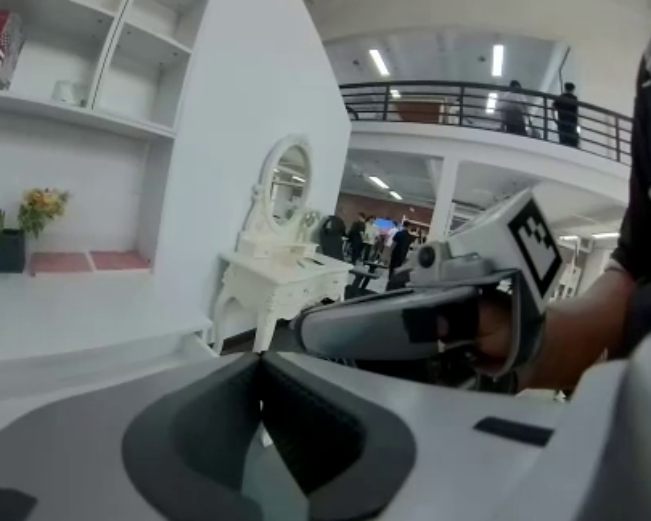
Q1. Identify whichever of the surface at (389, 37) and the surface at (153, 193) lies farther from the camera.
A1. surface at (389, 37)

Q2. Of the surface at (219, 153) and the surface at (312, 319), which lies nearer to the camera?
A2. surface at (312, 319)

Q3. How far into the scene is the surface at (275, 87), counting from the camera in cm? Roughly is fine. Leave out the unit.
A3. 128

Q4. Which is the more distant of the surface at (351, 36) and the surface at (163, 185)?
A4. surface at (351, 36)

Q5. Please determine how far apart the surface at (351, 36) and the surface at (275, 87) are. (in cm) Roughly is fine. Leave out the unit.
A5. 427

